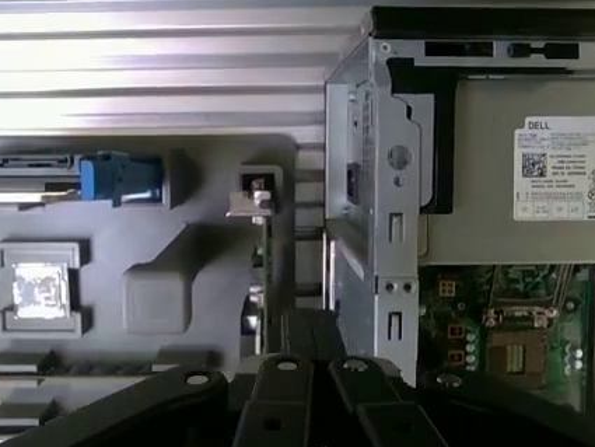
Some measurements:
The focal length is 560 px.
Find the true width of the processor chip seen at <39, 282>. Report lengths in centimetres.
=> Side to side, the width of the processor chip seen at <39, 282> is about 3.6 centimetres.
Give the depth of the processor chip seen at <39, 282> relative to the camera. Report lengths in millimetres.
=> From the lens, the processor chip seen at <39, 282> is about 363 millimetres away.
